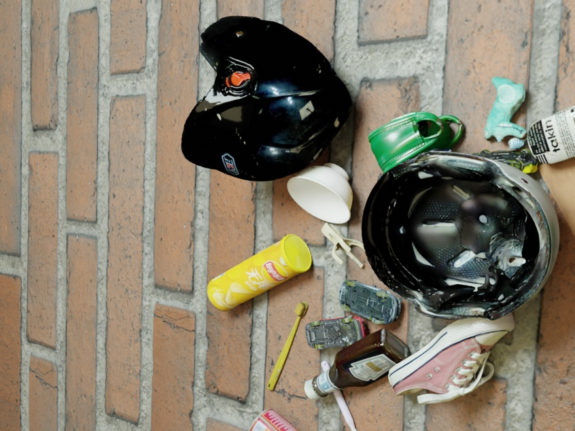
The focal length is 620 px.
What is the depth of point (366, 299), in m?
1.01
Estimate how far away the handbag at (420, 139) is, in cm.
91.7
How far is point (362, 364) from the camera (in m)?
1.01
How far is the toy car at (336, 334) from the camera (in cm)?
106.4
